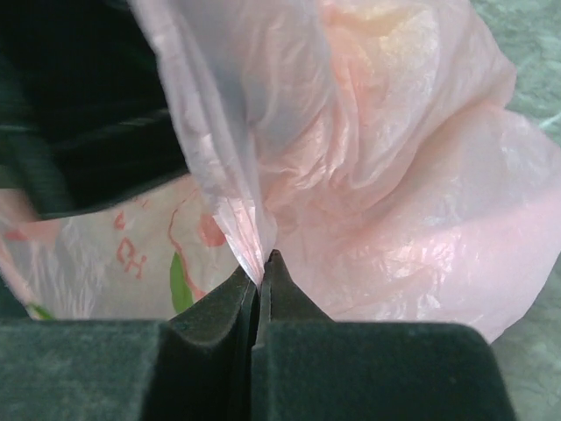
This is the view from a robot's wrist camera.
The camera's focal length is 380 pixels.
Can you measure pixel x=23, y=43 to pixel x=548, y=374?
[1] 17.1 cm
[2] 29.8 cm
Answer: [2] 29.8 cm
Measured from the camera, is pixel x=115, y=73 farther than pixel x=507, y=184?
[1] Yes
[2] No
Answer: [2] No
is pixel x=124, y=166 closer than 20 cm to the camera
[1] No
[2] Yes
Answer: [2] Yes
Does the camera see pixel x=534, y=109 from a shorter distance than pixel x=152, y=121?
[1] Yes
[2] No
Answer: [2] No
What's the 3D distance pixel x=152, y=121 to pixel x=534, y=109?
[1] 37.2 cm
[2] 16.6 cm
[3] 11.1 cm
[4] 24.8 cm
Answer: [4] 24.8 cm
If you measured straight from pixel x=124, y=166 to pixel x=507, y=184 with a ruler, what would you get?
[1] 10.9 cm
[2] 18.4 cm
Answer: [2] 18.4 cm
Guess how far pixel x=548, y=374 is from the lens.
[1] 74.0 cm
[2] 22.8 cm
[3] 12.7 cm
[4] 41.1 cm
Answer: [2] 22.8 cm
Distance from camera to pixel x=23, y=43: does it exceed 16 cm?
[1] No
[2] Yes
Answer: [1] No
